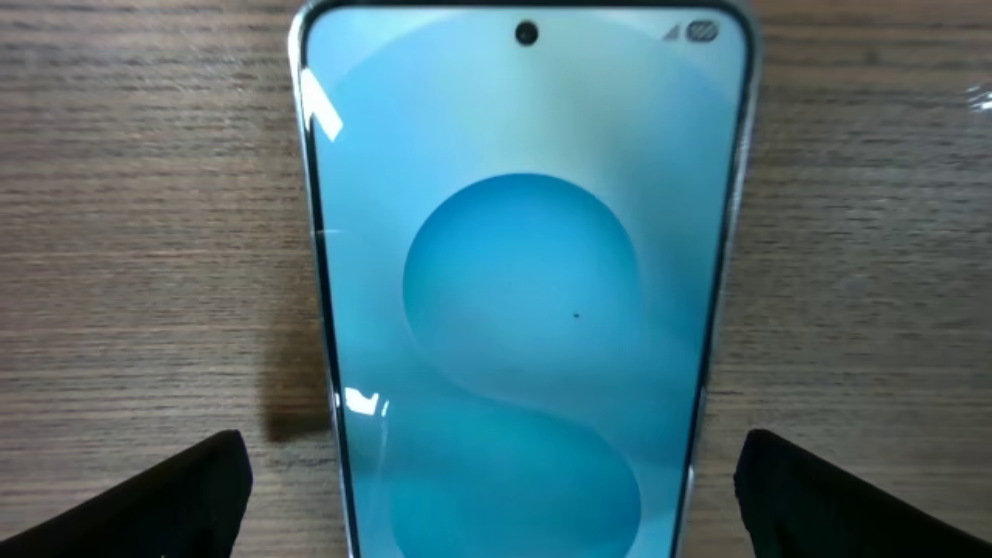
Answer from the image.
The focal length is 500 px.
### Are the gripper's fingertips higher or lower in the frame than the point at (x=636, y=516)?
higher

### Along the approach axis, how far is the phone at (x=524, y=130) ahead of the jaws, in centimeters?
1.6

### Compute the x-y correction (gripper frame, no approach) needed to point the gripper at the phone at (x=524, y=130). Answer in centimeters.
right 0.6 and up 5.8

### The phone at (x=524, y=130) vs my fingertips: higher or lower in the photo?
higher

